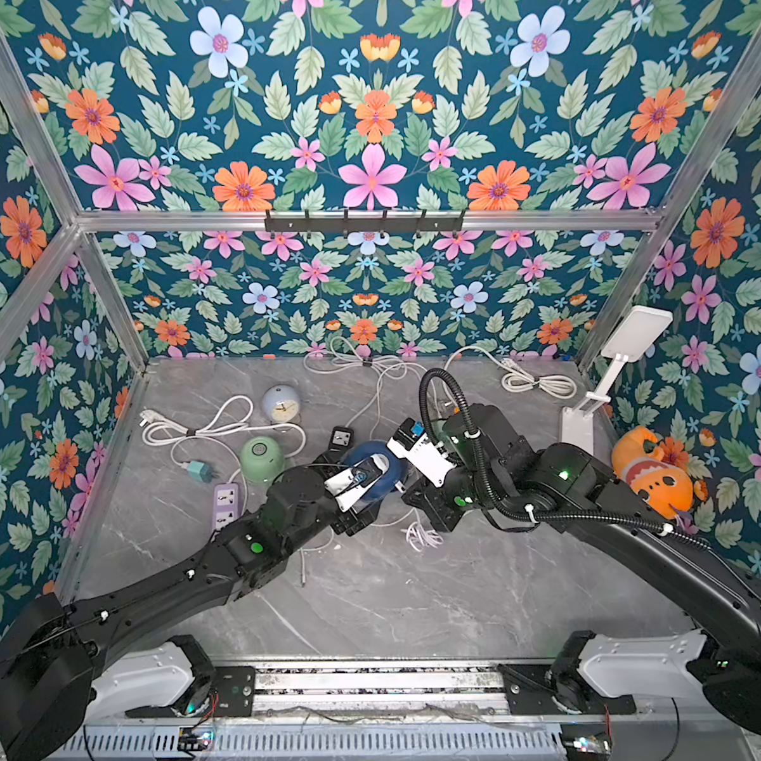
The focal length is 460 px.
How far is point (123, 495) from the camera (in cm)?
98.5
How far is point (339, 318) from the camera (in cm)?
116.8
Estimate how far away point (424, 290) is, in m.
1.111
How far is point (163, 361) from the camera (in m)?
1.243
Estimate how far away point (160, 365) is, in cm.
123.0
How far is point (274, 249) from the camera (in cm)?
102.4
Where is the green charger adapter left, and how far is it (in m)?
(201, 472), 0.976 m
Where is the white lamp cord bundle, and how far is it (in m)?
(519, 379), 1.173 m
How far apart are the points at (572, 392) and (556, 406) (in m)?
0.050
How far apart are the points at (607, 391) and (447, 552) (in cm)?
47.3
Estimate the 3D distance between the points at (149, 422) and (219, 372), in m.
0.220
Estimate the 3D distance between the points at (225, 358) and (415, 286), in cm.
53.4
